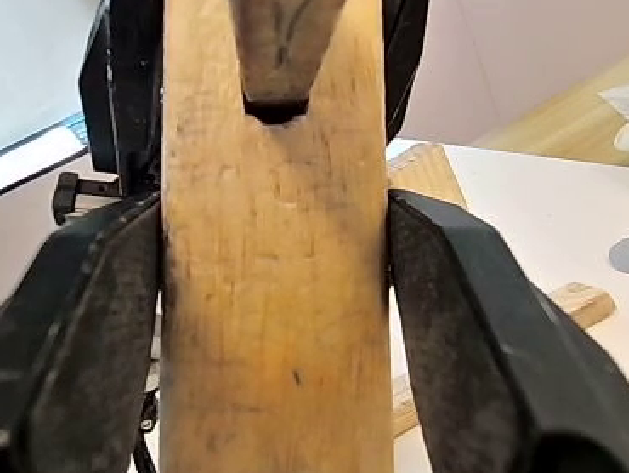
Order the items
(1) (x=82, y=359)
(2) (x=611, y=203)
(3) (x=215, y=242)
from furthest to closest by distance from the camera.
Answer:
(2) (x=611, y=203) > (3) (x=215, y=242) > (1) (x=82, y=359)

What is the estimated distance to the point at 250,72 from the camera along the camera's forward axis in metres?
0.074

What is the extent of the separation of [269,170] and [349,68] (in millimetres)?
23

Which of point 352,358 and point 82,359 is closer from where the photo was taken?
point 82,359

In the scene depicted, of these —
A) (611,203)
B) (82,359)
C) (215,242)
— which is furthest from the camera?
(611,203)

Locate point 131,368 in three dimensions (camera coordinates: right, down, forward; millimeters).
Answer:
(-27, 19, 75)

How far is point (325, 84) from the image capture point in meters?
0.088

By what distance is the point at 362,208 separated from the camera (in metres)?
0.089

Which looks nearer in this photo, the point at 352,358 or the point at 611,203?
the point at 352,358

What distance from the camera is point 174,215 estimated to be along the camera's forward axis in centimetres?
8.5

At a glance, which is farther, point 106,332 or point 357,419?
point 357,419

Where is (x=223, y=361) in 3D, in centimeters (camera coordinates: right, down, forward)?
(-1.5, 2.0, 8.5)

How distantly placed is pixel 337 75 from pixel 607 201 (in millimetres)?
585

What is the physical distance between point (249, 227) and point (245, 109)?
20mm

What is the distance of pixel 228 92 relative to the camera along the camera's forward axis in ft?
0.286

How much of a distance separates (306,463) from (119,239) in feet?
0.156

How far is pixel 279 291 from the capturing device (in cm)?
8.6

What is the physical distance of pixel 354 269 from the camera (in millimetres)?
88

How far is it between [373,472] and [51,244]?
63mm

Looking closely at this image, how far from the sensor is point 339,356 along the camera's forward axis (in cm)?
8.8

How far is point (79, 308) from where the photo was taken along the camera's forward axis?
0.197ft

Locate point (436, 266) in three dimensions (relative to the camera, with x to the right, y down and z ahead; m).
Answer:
(0.017, 0.004, 0.075)

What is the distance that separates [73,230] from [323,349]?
44 millimetres
